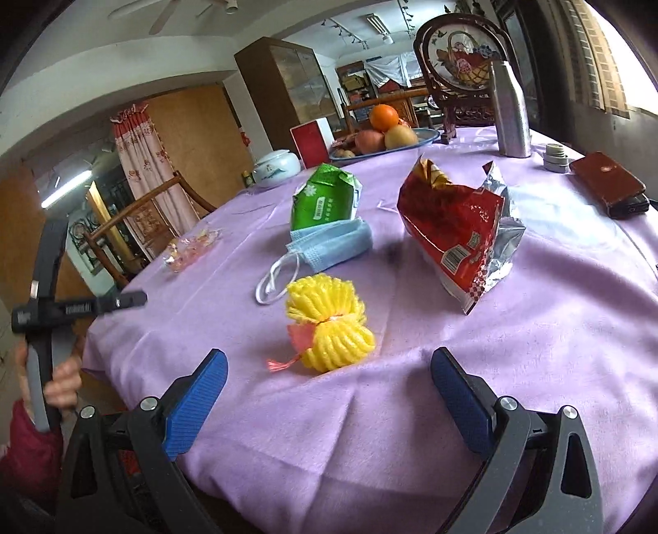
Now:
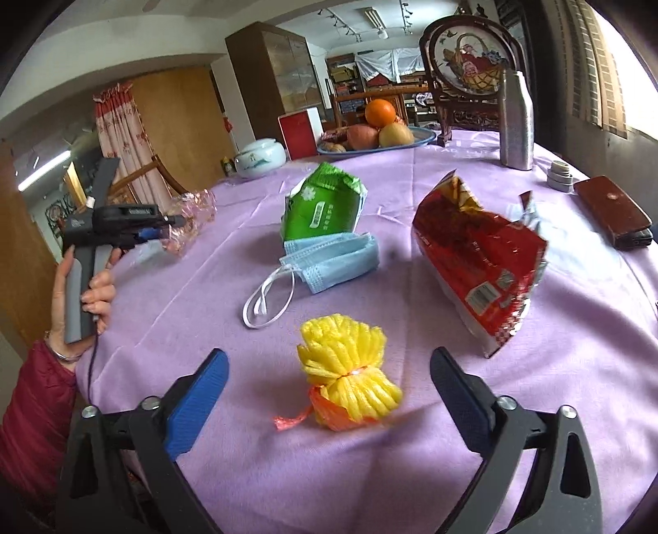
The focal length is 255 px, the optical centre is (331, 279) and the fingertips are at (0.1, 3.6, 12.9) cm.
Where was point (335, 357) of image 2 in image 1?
[311, 303]
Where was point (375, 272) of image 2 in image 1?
[370, 252]
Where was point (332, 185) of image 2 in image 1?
[331, 181]
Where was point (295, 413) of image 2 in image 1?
[287, 359]
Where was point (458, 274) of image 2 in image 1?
[435, 242]
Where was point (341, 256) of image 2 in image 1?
[336, 237]
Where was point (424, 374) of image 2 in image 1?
[404, 329]
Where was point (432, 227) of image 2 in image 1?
[413, 206]
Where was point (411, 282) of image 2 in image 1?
[400, 258]
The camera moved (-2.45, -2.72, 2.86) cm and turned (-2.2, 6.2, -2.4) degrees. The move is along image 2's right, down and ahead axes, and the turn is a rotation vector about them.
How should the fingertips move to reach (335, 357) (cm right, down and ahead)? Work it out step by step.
In image 1: (311, 303)
Lens distortion: small
Corrected for the turn = (311, 303) rotated by (2.2, -6.2, 2.4) degrees = (282, 292)
Parallax in y = 292 - 357 = -65 px
Pixels from centre = 292 - 279 = 13 px
Depth = (focal length * move down - pixels from centre * move ahead) / parallax = (255 * (-2.72) - 13 * 2.86) / (-65) = (-693.6 - 37.18) / (-65) = -730.78 / (-65) = 11.2 cm
Right of the camera = (x - centre x) * depth / focal length = (335 - 331) * 11.2 / 255 = 0.2 cm
Down from the camera = (y - centre y) * depth / focal length = (357 - 279) * 11.2 / 255 = 3.4 cm
From the fingertips = (right, down, depth) - fingertips = (0.2, 3.4, 11.2) - (0.1, 3.6, 12.9) = (0.1, -0.2, -1.7) cm
Between the fingers? yes
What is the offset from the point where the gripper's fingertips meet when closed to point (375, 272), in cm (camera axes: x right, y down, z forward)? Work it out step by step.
In image 1: (370, 252)
Lens distortion: small
Corrected for the turn = (370, 252) rotated by (2.2, -6.2, 2.4) degrees = (344, 243)
Parallax in x = 344 - 375 = -31 px
Pixels from centre = 344 - 331 = 13 px
Depth = (focal length * move right - pixels from centre * move ahead) / parallax = (255 * (-2.45) - 13 * 2.86) / (-31) = (-624.75 - 37.18) / (-31) = -661.93 / (-31) = 21.4 cm
Right of the camera = (x - centre x) * depth / focal length = (375 - 331) * 21.4 / 255 = 3.7 cm
Down from the camera = (y - centre y) * depth / focal length = (272 - 279) * 21.4 / 255 = -0.6 cm
From the fingertips = (right, down, depth) - fingertips = (3.7, -0.6, 21.4) - (0.1, 3.6, 12.9) = (3.6, -4.2, 8.5) cm
Between the fingers? no
